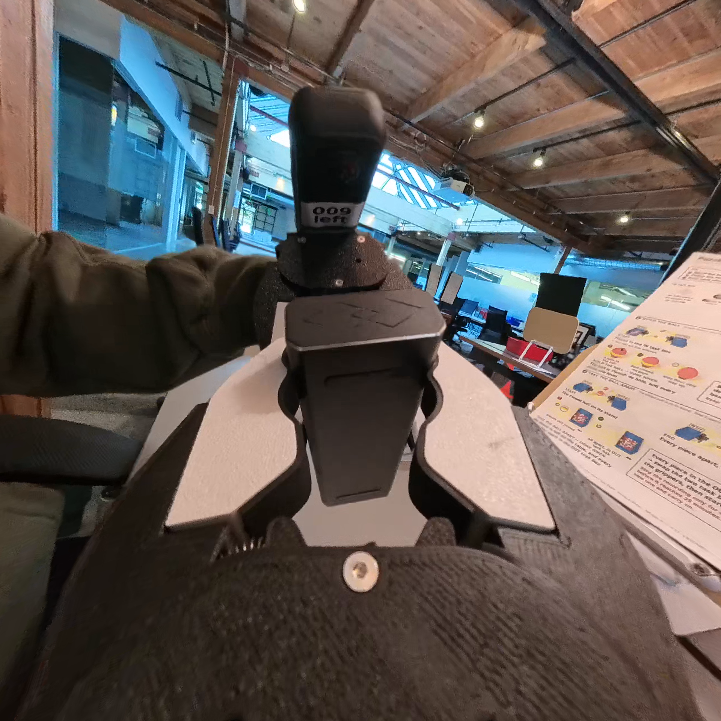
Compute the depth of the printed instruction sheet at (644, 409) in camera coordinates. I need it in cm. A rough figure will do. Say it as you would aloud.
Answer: Forty-two centimetres
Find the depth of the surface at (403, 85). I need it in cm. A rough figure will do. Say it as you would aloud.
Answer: Four hundred nineteen centimetres
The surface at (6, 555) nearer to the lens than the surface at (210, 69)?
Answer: Yes
